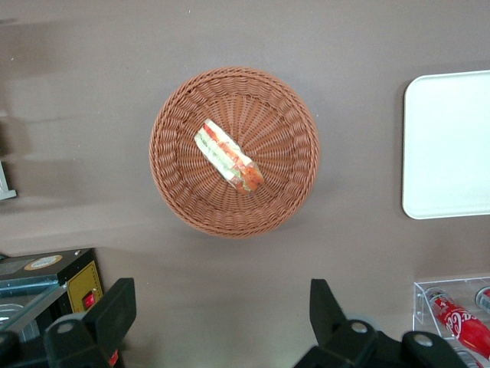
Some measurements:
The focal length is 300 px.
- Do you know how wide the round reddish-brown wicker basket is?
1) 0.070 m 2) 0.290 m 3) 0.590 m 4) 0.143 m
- 2
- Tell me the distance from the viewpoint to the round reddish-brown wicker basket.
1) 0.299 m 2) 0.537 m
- 2
